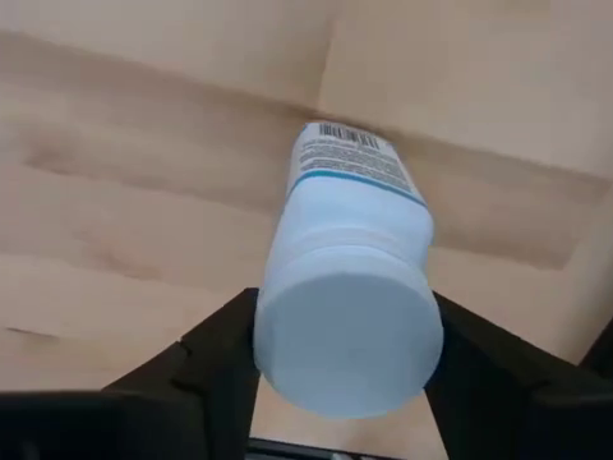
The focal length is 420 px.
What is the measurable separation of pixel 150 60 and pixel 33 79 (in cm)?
4.6

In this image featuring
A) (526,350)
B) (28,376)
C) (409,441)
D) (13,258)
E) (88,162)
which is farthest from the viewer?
(409,441)

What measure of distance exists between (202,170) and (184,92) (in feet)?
0.10

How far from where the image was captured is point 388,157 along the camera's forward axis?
0.13 meters

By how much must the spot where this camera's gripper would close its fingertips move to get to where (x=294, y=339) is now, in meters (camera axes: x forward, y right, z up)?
(-0.029, -0.012, -0.002)

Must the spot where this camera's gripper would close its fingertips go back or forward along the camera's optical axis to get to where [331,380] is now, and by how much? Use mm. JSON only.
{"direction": "back", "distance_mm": 26}

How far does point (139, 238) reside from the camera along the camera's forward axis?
18.6 cm

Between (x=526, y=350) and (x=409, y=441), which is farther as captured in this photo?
(x=409, y=441)

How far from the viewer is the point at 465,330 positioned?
0.261 ft

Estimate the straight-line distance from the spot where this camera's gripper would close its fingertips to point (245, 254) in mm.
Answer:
89

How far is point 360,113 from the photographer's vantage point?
0.16m

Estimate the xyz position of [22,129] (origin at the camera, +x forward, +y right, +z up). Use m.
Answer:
(0.163, -0.113, 0.040)

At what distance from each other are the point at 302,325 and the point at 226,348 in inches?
0.59

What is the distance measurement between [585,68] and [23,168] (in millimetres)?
223

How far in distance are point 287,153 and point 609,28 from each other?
0.12 m

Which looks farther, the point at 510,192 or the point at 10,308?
the point at 10,308

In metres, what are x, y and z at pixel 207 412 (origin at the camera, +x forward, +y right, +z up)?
(0.060, -0.015, -0.027)

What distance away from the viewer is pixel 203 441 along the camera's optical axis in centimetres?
6.0

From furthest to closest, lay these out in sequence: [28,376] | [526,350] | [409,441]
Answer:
1. [409,441]
2. [28,376]
3. [526,350]

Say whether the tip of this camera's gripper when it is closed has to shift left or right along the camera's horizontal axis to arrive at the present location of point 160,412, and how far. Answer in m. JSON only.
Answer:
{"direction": "left", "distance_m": 0.026}

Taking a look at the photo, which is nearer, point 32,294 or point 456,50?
point 456,50

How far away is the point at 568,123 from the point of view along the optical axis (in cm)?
16.1

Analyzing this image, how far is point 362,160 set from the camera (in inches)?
4.42

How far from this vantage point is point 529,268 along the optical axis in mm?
194

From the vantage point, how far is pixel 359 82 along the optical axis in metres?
0.15

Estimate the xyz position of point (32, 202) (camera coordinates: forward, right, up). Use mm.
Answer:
(177, -119, 12)

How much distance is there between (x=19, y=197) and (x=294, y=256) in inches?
6.08
